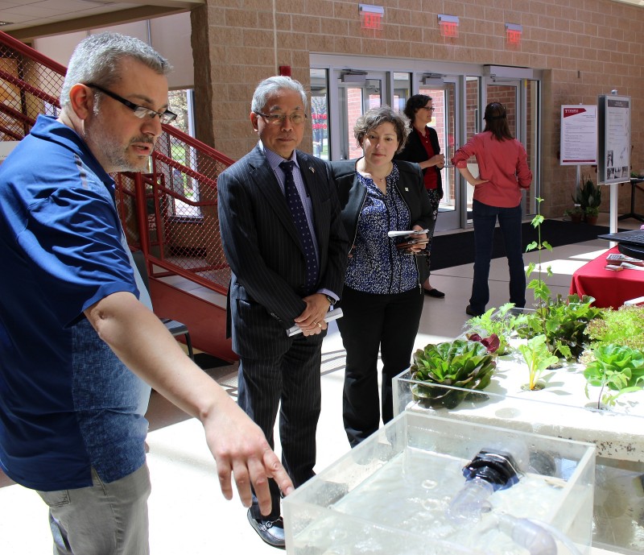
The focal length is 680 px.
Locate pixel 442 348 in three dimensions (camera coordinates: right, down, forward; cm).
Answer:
(38, 22, 213)

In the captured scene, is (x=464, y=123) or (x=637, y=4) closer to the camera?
(x=464, y=123)

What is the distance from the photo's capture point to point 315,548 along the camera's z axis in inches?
41.2

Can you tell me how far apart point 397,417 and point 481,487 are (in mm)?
272

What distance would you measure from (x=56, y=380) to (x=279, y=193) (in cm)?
128

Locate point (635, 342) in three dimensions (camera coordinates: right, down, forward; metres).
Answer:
(0.97, 0.20, 2.11)

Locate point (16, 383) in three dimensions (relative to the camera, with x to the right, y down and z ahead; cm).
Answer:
(-57, 20, 127)

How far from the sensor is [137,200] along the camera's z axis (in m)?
4.41

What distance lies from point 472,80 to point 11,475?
10899 mm

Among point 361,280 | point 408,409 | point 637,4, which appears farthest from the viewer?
point 637,4

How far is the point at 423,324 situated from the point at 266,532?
324 centimetres

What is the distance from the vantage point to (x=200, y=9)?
7.40 meters

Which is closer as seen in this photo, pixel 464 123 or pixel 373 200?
pixel 373 200

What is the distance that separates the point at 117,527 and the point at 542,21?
1229 cm

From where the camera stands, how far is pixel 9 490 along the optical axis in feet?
10.0

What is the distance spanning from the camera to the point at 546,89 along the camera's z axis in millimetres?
12141

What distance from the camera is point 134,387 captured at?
4.45ft

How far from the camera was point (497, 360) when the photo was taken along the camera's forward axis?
2283 millimetres

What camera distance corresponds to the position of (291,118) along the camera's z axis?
241cm

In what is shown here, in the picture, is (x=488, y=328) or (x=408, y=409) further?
(x=488, y=328)

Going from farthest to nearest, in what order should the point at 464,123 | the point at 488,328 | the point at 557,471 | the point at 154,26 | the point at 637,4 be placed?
the point at 637,4, the point at 464,123, the point at 154,26, the point at 488,328, the point at 557,471

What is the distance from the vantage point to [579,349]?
236cm

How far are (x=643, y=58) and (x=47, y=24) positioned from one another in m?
11.4
